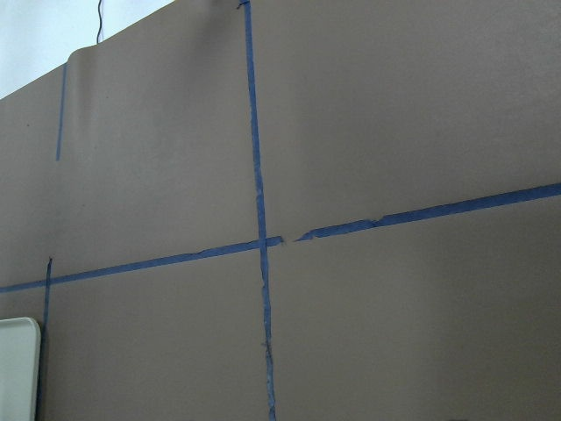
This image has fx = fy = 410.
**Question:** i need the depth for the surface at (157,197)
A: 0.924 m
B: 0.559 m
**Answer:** B

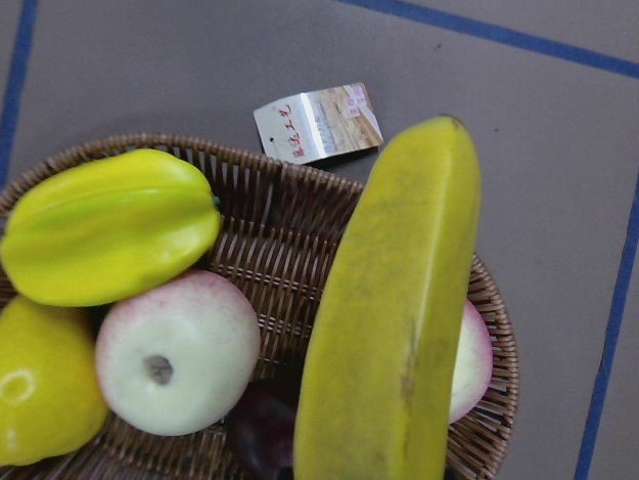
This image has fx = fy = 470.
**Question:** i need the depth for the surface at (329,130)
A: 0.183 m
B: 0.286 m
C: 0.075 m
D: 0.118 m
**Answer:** B

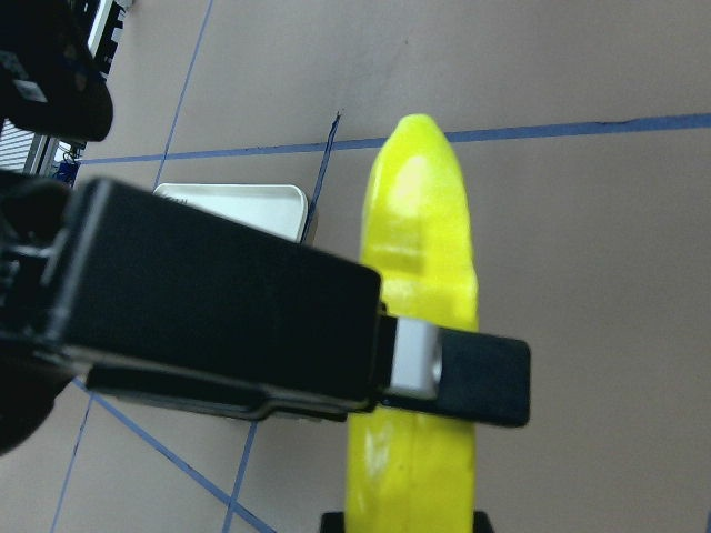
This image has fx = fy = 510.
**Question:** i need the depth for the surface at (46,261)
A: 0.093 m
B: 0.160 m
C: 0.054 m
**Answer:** A

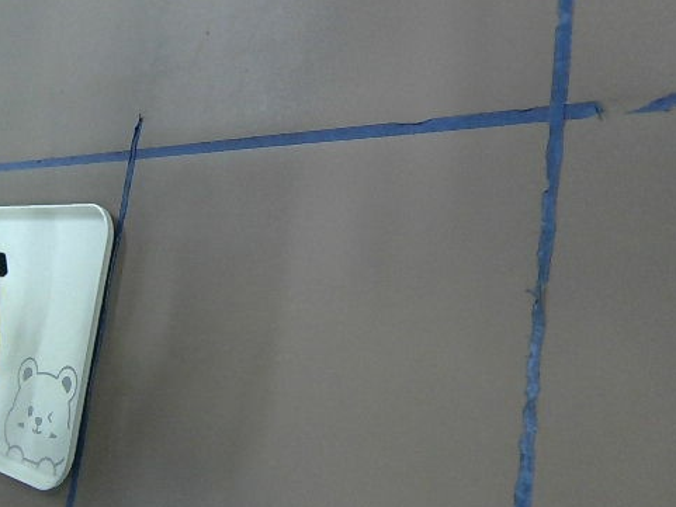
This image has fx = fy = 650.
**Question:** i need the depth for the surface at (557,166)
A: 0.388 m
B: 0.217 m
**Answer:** A

